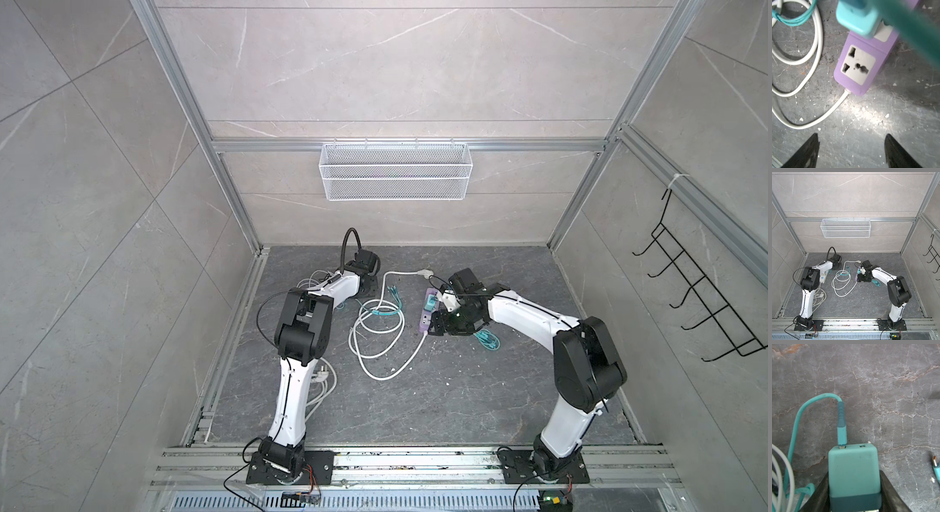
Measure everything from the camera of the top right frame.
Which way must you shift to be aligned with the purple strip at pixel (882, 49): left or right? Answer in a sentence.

It's right for the purple strip at pixel (882, 49).

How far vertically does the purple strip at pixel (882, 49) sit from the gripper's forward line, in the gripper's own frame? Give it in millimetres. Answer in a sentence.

It's 74 mm up.

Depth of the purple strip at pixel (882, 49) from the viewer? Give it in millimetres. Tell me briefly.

Approximately 97 mm.

